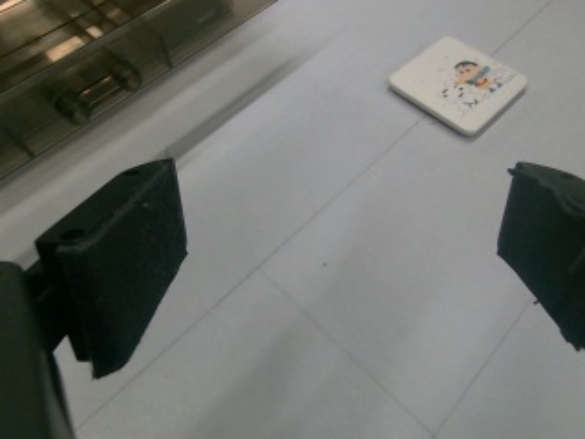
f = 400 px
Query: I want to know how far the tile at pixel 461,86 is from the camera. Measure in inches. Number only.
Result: 8.3
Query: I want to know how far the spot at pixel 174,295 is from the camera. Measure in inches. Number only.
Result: 6.7
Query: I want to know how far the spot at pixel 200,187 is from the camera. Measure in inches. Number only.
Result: 7.8
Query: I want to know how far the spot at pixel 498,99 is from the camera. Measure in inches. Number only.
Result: 8.0
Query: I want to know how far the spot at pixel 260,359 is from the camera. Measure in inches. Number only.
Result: 6.1
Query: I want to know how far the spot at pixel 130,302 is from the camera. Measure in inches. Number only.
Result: 3.1
